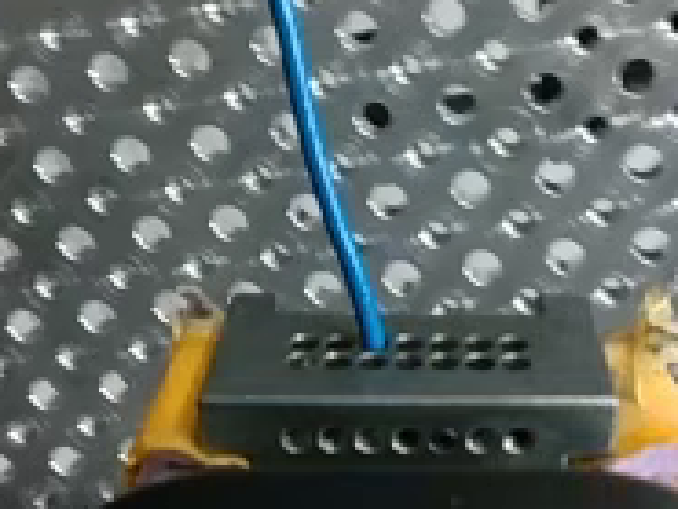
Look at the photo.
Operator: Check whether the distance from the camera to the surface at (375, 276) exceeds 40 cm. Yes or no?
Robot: no
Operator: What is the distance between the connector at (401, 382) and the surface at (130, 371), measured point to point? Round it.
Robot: 19 cm
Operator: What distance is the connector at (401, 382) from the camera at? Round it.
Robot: 11 cm
